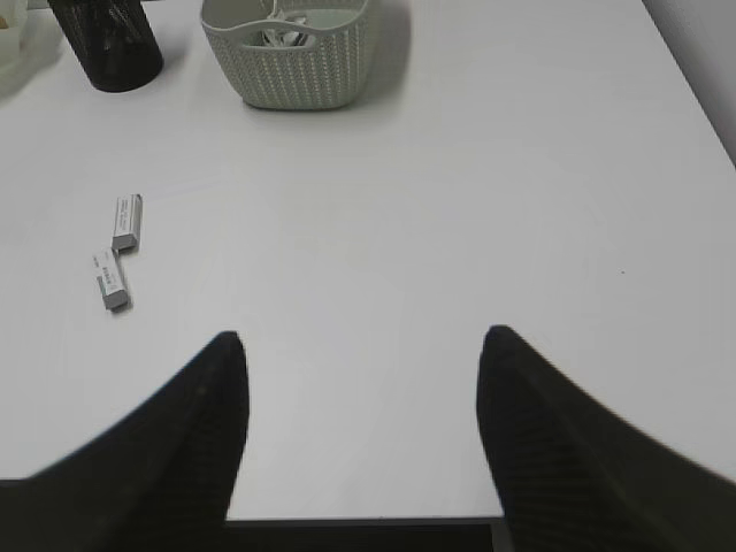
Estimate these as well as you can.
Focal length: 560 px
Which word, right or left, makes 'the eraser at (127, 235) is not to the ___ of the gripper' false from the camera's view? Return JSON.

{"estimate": "left"}

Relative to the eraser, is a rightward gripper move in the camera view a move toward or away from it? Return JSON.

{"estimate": "away from"}

